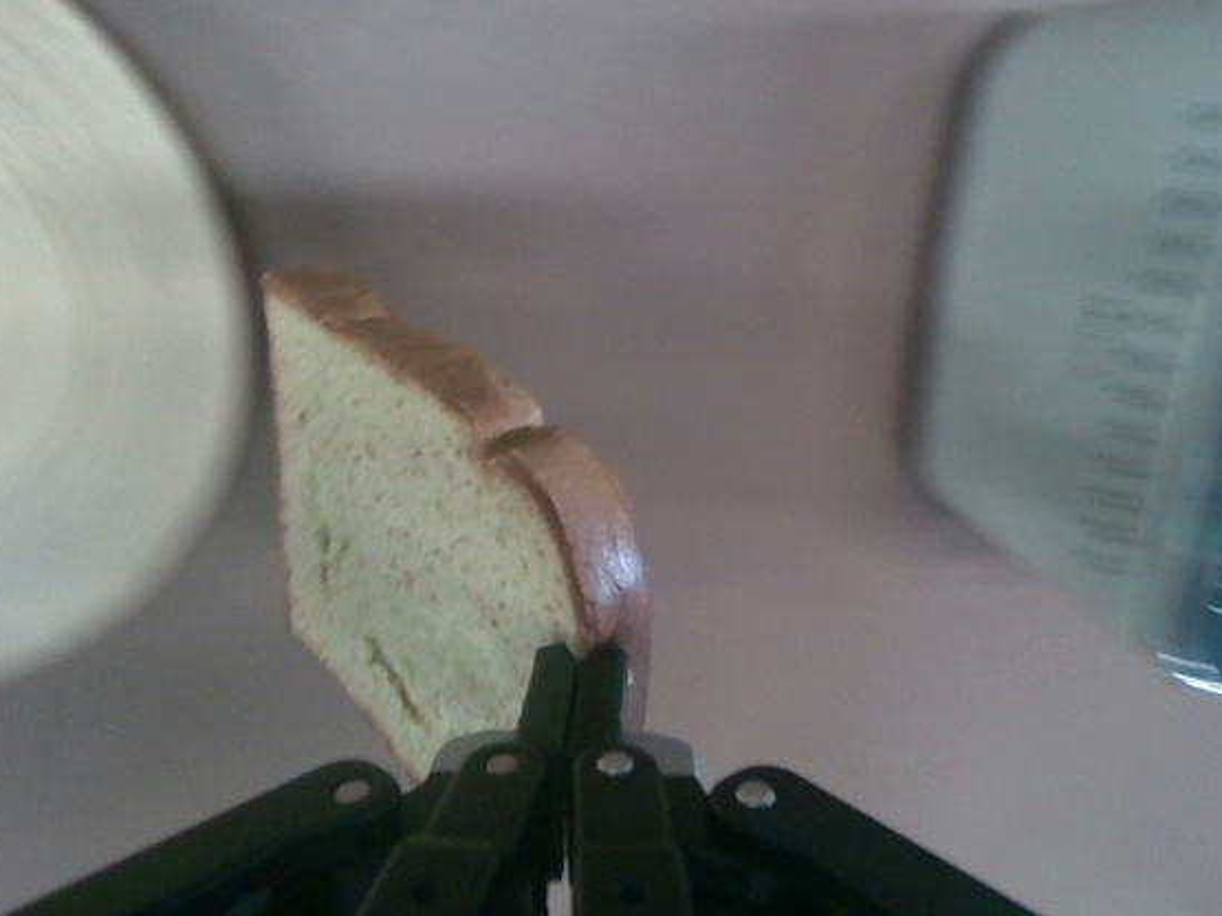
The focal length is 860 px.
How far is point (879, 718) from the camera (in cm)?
52.2
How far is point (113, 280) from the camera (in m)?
0.309
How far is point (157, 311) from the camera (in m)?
0.314
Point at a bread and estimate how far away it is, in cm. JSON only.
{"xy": [406, 531], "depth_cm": 18.2}
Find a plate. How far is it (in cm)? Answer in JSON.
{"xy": [42, 432], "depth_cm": 32.0}
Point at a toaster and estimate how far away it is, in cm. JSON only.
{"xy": [1132, 410], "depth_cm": 28.5}
